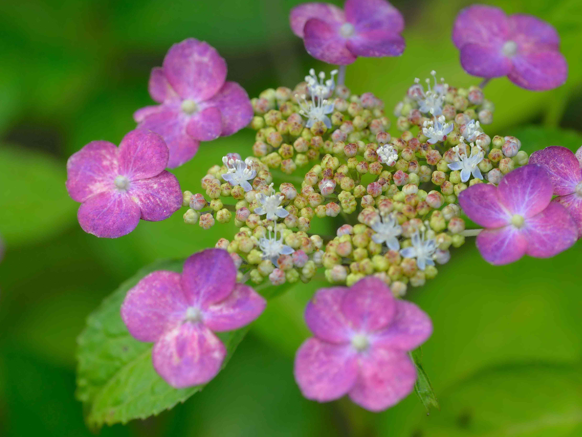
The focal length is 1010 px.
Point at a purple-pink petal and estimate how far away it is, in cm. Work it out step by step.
Pixel: (188, 355)
Edges: (153, 362), (225, 347)
Span in pixels = √((225 − 153)² + (362 − 347)²) = 74 px
Actual span ≈ 1.3 cm
Depth = focal length × actual span ÷ span in pixels = 1010 × 1.3 ÷ 74 = 17.7 cm
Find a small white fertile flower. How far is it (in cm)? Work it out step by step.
Pixel: (318, 99)
Edges: (313, 124), (321, 72)
Span in pixels = √((321 − 313)² + (124 − 72)²) = 53 px
Actual span ≈ 1.1 cm
Depth = focal length × actual span ÷ span in pixels = 1010 × 1.1 ÷ 53 = 21.0 cm
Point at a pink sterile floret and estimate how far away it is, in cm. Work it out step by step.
Pixel: (190, 316)
Edges: (153, 359), (234, 265)
Span in pixels = √((234 − 153)² + (359 − 265)²) = 124 px
Actual span ≈ 2.3 cm
Depth = focal length × actual span ÷ span in pixels = 1010 × 2.3 ÷ 124 = 18.7 cm
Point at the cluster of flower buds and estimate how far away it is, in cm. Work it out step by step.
Pixel: (355, 182)
Edges: (187, 220), (520, 145)
Span in pixels = √((520 − 187)² + (220 − 145)²) = 341 px
Actual span ≈ 6.8 cm
Depth = focal length × actual span ÷ span in pixels = 1010 × 6.8 ÷ 341 = 20.1 cm
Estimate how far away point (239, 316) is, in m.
0.186
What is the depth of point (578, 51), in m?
0.236
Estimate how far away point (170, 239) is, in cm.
26.5
